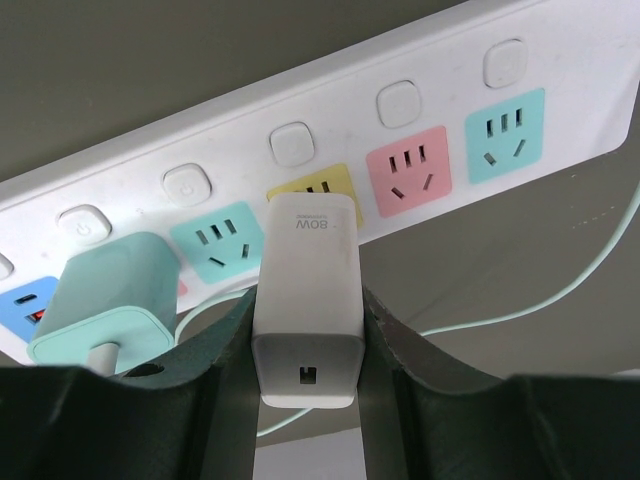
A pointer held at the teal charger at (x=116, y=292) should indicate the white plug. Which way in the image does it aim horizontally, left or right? right
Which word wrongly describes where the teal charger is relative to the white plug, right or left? right
